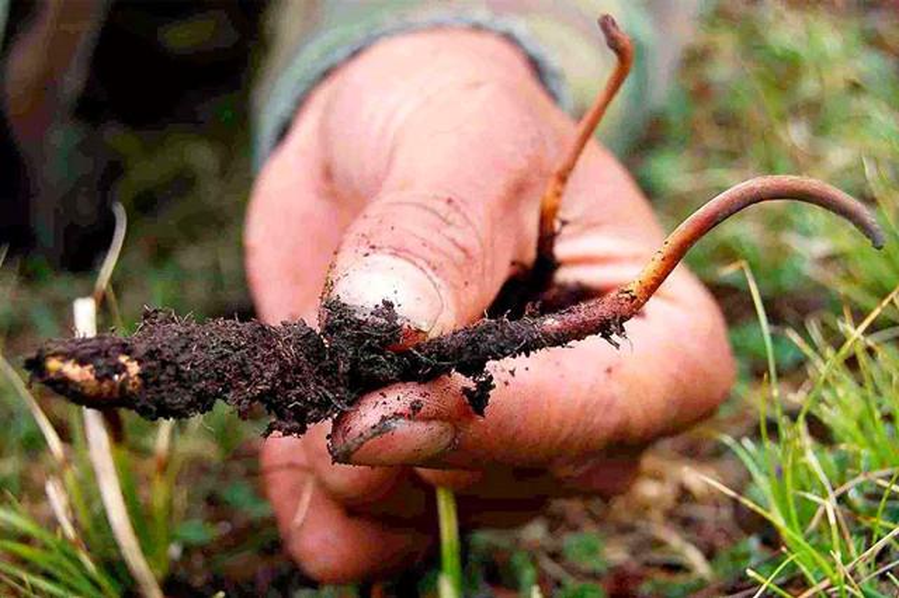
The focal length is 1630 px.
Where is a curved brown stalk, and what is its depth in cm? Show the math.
Location: (644, 285)
Opposite edges: (429, 361), (833, 188)
Span in the image = √((833 - 429)² + (361 - 188)²) = 439 px
Actual span ≈ 5.9 cm
Depth = focal length × actual span / span in the image = 1630 × 5.9 / 439 = 21.9 cm
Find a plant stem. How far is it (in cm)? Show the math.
Location: (582, 141)
Opposite edges: (537, 258), (624, 34)
Span in the image = √((624 - 537)² + (258 - 34)²) = 240 px
Actual span ≈ 3.7 cm
Depth = focal length × actual span / span in the image = 1630 × 3.7 / 240 = 25.1 cm
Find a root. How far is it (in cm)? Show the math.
Location: (370, 339)
Opposite edges: (40, 381), (875, 226)
Span in the image = √((875 - 40)² + (381 - 226)²) = 849 px
Actual span ≈ 11.2 cm
Depth = focal length × actual span / span in the image = 1630 × 11.2 / 849 = 21.5 cm
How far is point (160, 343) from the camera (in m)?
0.209
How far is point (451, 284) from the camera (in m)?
0.233
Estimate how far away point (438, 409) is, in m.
0.221
